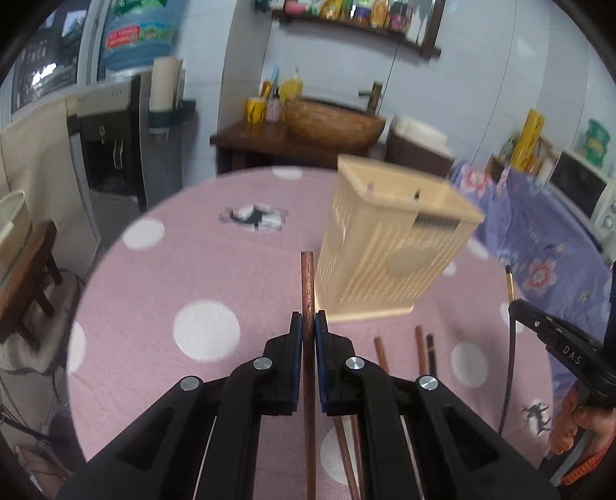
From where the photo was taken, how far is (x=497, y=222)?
687mm

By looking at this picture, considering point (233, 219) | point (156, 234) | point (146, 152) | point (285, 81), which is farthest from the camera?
point (285, 81)

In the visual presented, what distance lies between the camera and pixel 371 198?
146 mm

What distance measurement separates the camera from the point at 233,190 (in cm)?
41.9

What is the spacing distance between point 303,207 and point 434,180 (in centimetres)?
24.3

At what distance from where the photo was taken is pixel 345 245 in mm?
184

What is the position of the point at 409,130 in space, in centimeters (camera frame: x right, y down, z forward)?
(30.5, -38.5, 59.3)

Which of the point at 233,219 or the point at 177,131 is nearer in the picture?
the point at 233,219

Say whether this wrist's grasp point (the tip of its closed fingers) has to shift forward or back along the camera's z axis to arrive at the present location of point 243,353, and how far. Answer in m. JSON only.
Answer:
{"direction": "forward", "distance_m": 0.076}

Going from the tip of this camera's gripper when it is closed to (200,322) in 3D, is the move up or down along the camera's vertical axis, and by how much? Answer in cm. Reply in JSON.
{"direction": "down", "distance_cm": 3.2}

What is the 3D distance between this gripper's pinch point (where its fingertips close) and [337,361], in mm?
47

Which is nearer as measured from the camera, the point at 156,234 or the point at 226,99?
the point at 156,234

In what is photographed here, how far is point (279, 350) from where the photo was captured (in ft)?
0.30

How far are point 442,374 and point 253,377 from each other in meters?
0.25

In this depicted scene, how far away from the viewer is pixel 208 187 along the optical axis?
0.41m

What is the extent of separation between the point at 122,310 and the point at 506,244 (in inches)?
47.67

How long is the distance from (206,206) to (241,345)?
0.26 meters

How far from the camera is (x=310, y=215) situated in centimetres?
40.0

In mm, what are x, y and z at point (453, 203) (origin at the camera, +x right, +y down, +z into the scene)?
(158, -59, 218)

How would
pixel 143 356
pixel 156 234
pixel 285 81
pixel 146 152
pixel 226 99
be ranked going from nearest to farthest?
pixel 143 356 < pixel 156 234 < pixel 146 152 < pixel 226 99 < pixel 285 81

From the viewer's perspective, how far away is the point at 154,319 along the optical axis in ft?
0.68

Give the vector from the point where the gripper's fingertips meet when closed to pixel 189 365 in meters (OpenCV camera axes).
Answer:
(-0.110, 0.066, 0.053)

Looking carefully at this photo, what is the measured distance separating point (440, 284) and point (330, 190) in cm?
29.2

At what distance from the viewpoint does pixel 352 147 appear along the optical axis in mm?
733

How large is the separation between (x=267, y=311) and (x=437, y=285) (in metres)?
0.26

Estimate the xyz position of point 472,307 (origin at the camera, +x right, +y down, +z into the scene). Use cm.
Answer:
(26.6, 8.0, 31.1)

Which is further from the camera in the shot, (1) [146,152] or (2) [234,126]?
(2) [234,126]
